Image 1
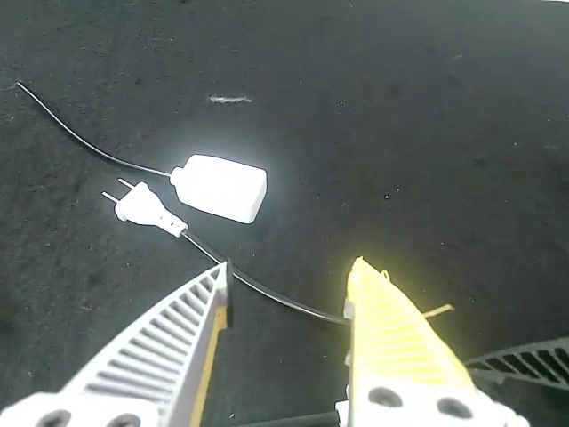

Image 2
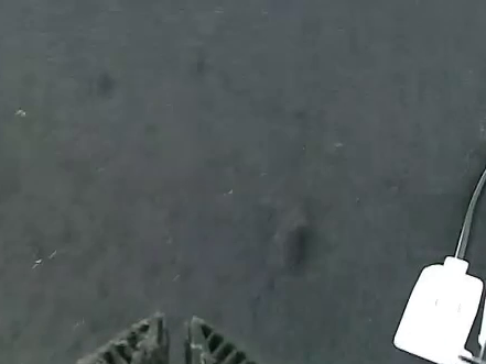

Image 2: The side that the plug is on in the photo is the right.
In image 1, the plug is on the left.
